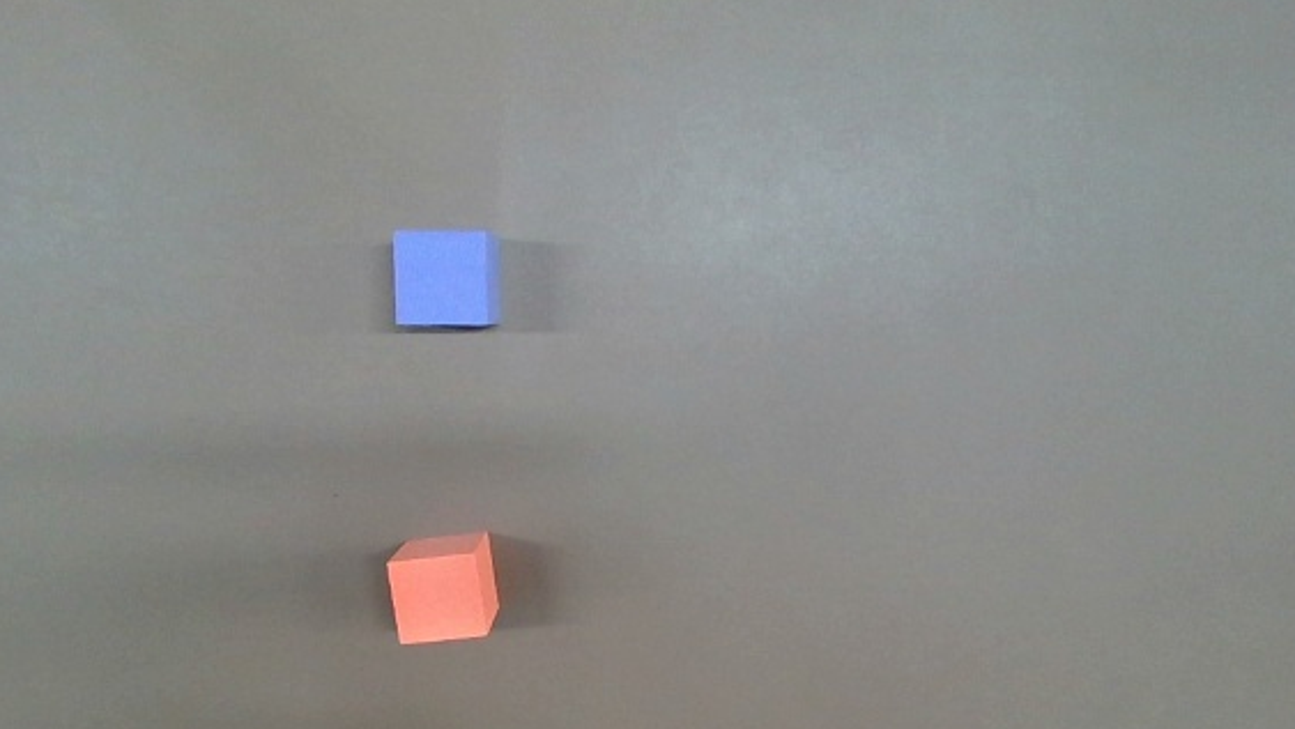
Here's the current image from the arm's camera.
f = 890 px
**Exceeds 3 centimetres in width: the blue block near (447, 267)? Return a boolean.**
True

